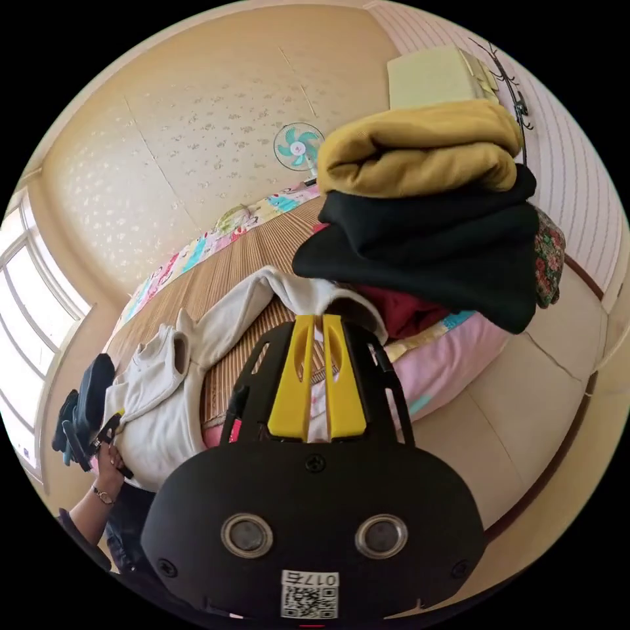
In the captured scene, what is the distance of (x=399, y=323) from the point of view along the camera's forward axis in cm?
21.7

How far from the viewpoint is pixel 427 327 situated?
23.1cm

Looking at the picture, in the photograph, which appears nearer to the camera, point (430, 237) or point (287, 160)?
point (430, 237)

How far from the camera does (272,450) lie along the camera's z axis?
0.154 feet

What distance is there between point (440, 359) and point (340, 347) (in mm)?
214

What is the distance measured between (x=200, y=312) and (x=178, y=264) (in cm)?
99.1

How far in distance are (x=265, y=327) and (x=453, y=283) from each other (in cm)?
30.2

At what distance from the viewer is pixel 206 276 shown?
67.8cm

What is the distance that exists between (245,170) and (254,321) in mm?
1597

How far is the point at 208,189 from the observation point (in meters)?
1.19

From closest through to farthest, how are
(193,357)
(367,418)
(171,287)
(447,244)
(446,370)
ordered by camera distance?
(367,418), (447,244), (446,370), (193,357), (171,287)

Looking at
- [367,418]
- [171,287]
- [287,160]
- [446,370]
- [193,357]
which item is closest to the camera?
[367,418]

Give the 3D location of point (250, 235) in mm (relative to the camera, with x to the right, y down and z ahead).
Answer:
(-310, -409, 799)

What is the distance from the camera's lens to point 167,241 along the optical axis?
4.358ft

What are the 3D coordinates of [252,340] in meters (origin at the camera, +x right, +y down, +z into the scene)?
(-0.114, 0.037, 0.324)

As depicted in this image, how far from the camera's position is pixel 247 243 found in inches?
28.51

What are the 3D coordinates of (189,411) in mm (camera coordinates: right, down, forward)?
(-213, 154, 247)

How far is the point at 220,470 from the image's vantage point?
0.130ft

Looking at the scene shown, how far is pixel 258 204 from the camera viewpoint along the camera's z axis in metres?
1.33

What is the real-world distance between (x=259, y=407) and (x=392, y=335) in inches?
7.84

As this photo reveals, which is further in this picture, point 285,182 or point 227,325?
point 285,182

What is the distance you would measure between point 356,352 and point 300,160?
5.116ft
